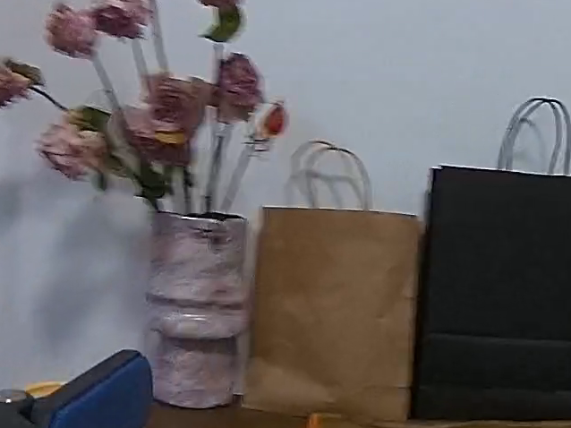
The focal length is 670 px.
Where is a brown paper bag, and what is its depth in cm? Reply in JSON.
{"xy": [332, 319], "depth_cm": 81.7}
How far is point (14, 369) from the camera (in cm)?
88.9
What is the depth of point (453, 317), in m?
0.775
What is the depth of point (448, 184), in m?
0.788
